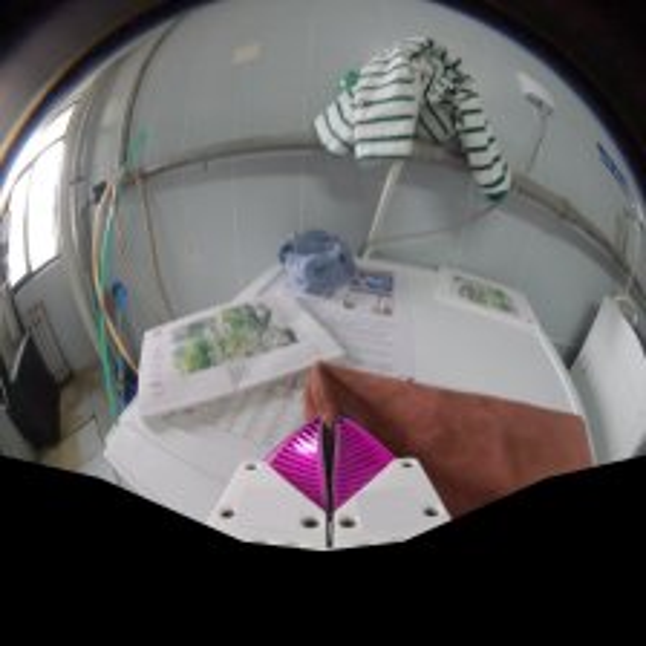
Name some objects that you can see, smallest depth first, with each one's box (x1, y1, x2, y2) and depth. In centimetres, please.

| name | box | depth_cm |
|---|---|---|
| white book | [138, 294, 343, 430] | 26.5 |
| metal pipe | [412, 141, 470, 170] | 36.6 |
| metal pipe | [141, 133, 323, 179] | 42.5 |
| blue cloth | [280, 231, 358, 294] | 43.4 |
| white book | [435, 268, 539, 329] | 45.5 |

